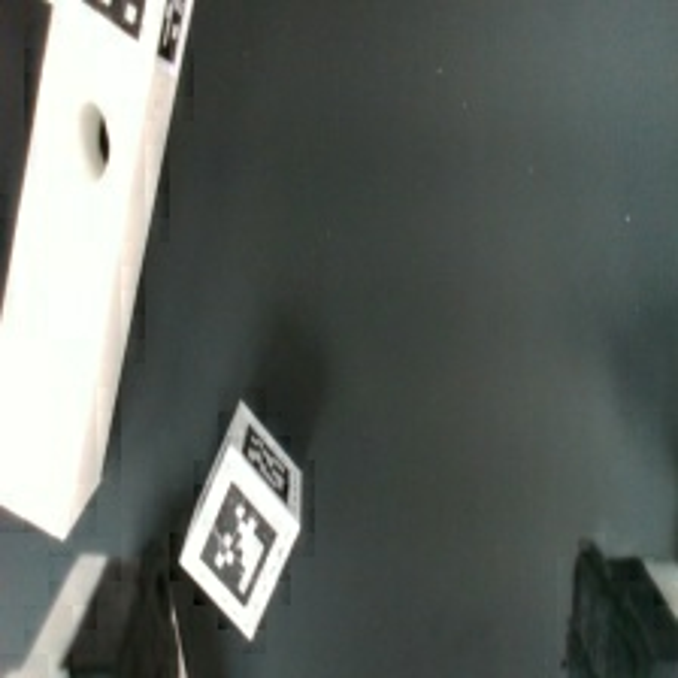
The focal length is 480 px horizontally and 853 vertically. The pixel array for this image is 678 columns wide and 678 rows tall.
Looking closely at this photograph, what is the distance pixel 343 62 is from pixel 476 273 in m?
0.072

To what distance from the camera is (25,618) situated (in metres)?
0.200

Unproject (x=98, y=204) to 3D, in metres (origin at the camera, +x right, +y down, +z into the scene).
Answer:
(-0.079, -0.023, 0.154)

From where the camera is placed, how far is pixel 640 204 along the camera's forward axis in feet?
0.645

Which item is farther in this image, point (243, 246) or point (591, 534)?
point (591, 534)

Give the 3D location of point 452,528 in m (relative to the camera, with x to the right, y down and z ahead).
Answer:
(0.047, 0.048, 0.208)

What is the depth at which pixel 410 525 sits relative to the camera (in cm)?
20.7

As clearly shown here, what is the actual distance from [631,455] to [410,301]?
106 millimetres

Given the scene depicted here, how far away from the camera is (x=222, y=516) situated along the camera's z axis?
0.556ft

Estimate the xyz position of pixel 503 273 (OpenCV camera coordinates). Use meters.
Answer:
(0.066, -0.014, 0.196)

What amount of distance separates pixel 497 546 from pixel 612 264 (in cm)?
8.2

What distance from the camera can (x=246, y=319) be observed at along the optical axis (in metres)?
0.192

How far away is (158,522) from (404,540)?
10.4cm

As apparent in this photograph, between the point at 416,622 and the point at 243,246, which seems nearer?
the point at 243,246

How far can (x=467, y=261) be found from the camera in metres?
0.195

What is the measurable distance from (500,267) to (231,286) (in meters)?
0.109

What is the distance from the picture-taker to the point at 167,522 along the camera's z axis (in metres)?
0.200

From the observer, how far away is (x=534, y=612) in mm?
215

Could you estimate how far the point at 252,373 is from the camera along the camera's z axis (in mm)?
195

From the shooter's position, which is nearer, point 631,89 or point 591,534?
point 631,89

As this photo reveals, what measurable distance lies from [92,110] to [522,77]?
0.517 feet
